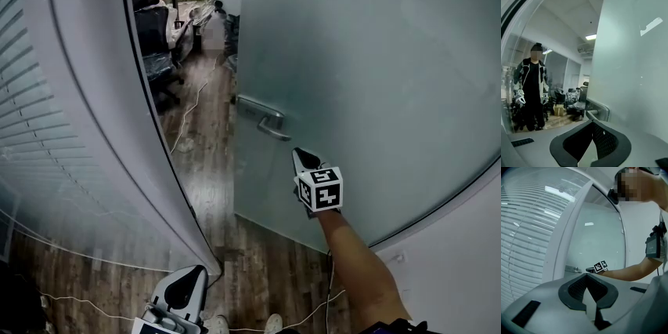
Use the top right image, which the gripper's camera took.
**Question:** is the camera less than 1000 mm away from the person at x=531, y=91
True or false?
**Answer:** True

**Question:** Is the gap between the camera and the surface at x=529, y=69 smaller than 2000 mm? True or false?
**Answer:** True

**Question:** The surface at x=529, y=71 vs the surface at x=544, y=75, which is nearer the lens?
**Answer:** The surface at x=529, y=71

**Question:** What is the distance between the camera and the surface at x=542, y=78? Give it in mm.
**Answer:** ~827 mm

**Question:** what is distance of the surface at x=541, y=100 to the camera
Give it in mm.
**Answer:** ~825 mm

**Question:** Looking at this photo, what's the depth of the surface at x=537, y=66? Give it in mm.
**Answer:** ~768 mm

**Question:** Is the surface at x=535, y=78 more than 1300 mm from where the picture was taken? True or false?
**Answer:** False

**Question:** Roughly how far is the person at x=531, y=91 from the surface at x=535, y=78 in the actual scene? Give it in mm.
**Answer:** ~166 mm

